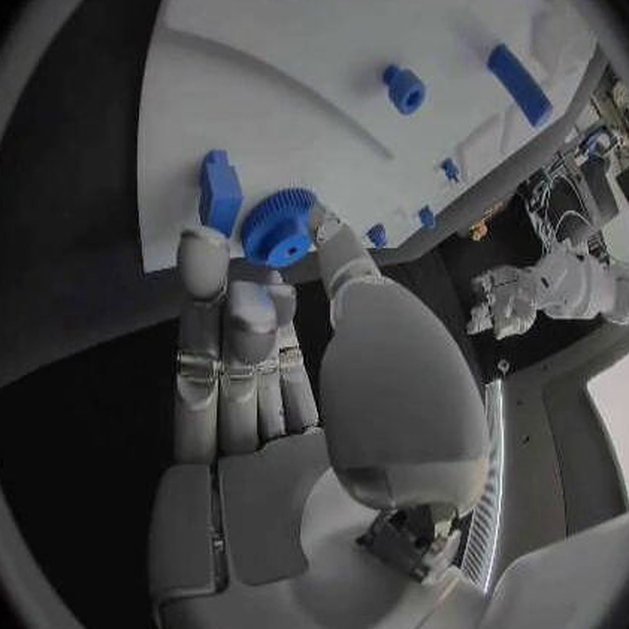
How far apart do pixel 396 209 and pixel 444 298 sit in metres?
2.042

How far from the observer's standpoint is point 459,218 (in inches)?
16.95

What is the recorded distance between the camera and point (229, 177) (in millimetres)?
67

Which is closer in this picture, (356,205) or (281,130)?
(281,130)

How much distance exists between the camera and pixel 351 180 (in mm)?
131

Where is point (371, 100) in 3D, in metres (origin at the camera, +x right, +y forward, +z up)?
(0.024, 0.067, 0.075)

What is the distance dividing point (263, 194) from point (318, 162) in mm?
35

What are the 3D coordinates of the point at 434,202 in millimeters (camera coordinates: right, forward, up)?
(170, 240, 129)

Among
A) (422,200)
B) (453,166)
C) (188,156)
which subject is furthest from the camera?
(422,200)

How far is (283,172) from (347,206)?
0.078 meters

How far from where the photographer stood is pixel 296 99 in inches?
2.54

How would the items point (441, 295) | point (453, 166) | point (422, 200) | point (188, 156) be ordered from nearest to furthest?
point (188, 156), point (453, 166), point (422, 200), point (441, 295)

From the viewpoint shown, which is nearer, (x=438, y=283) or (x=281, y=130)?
(x=281, y=130)

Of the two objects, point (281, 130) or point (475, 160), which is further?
point (475, 160)

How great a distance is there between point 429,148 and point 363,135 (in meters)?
0.076

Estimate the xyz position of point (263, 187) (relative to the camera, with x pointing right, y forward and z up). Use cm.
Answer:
(-2.8, 10.1, 5.6)

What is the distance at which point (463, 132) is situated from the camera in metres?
0.117

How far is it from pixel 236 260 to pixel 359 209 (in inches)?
4.58

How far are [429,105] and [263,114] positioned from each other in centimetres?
9.6

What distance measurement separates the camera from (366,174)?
13.1 centimetres

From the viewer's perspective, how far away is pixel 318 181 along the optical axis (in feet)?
0.389

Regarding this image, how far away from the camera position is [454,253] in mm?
2223

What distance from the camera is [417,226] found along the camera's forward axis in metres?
0.311
